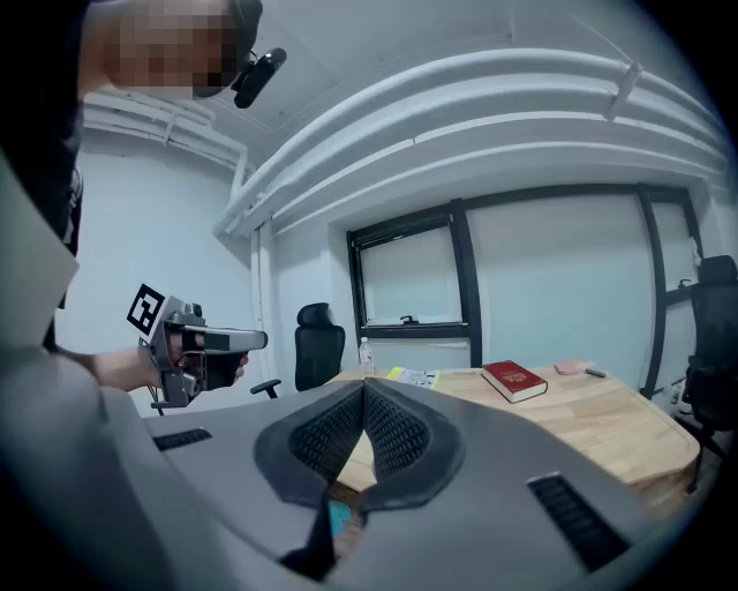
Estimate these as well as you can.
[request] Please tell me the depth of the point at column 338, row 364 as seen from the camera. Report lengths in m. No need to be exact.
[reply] Its depth is about 1.11 m.
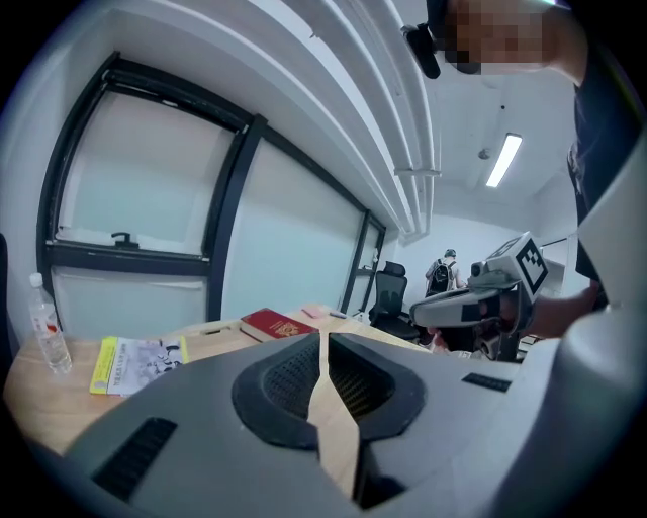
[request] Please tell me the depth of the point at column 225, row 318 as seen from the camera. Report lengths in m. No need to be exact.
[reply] Its depth is about 0.89 m.
